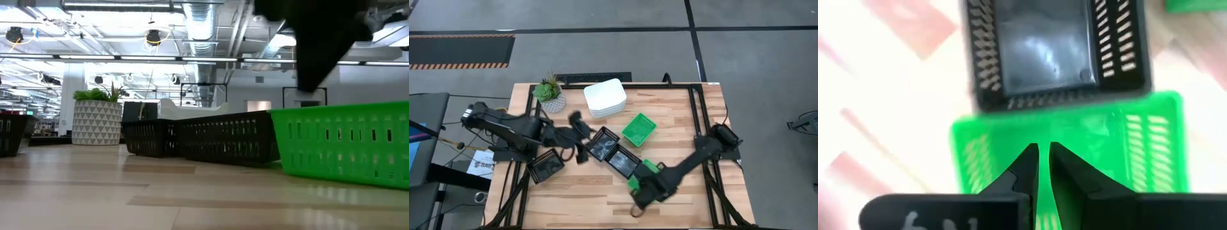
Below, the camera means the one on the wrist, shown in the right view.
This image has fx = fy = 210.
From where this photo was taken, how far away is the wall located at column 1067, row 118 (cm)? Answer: 18.3 centimeters
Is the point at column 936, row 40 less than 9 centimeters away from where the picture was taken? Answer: no
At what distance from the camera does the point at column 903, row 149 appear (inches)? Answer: 7.2 inches
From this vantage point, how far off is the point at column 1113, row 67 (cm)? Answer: 15.9 centimeters
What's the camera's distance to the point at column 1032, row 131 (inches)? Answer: 7.2 inches
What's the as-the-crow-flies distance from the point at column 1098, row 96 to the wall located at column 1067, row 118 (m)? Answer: 0.041 meters
